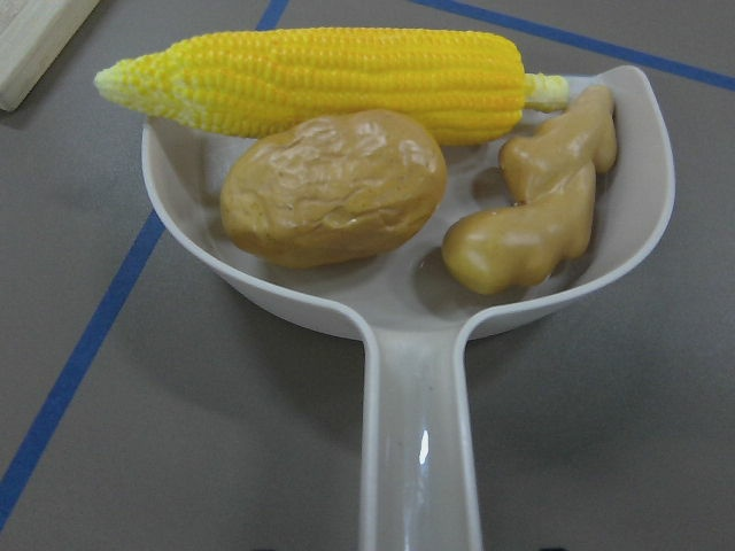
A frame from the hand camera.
* **length of the potato @ [340, 188] (centimetres):** 8.6
* **the potato @ [340, 188] width, estimated (centimetres):** 5.6
